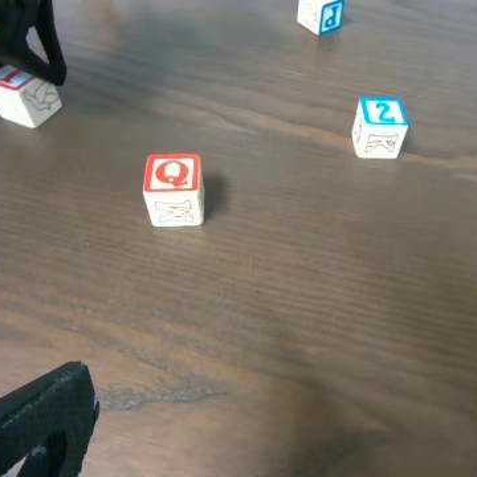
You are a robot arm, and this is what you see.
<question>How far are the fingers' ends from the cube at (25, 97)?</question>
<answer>11.3 inches</answer>
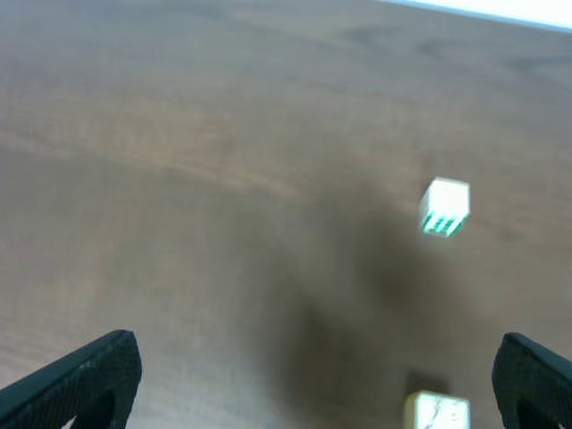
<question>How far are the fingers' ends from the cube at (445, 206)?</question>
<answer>9.5 inches</answer>
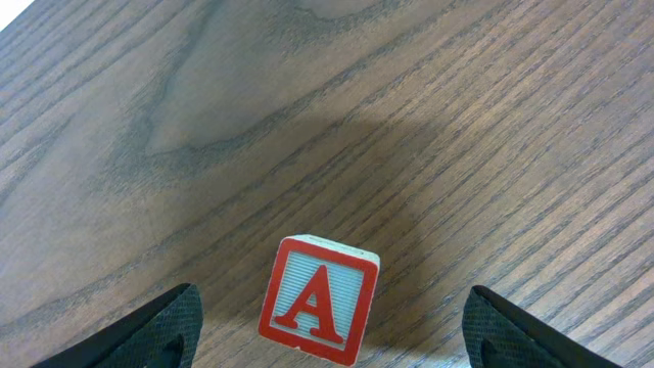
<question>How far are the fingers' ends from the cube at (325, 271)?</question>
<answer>0.4 inches</answer>
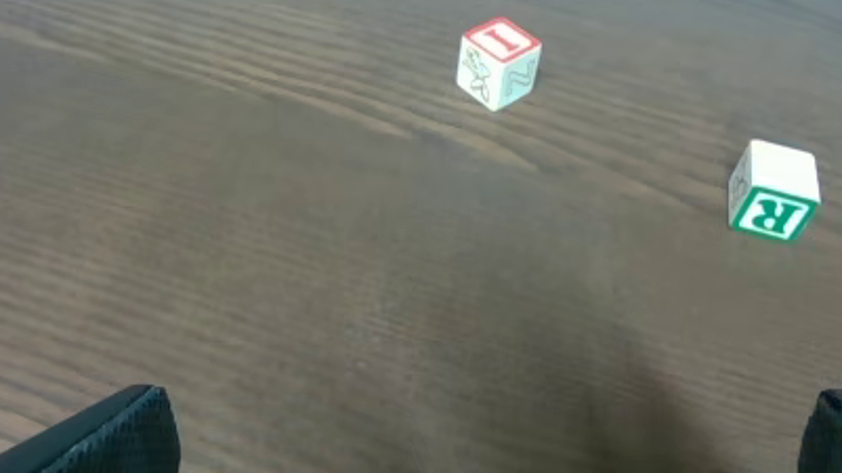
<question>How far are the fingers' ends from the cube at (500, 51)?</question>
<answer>10.1 inches</answer>
